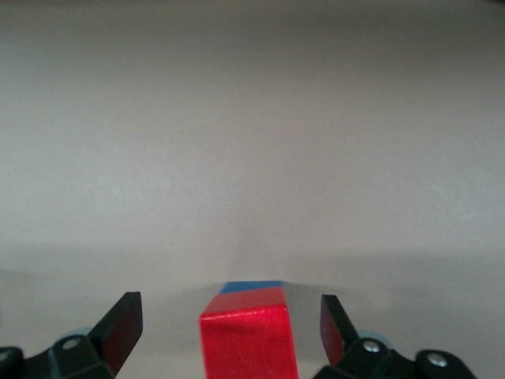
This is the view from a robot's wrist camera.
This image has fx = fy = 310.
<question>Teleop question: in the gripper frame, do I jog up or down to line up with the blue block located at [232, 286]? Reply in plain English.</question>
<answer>To aim directly at the blue block located at [232, 286], the end effector must shift, in its own frame, down.</answer>
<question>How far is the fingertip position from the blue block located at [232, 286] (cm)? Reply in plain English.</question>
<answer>The distance separating the blue block located at [232, 286] from the fingertips is 8.8 centimeters.</answer>
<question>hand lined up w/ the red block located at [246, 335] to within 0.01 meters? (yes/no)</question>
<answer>no</answer>
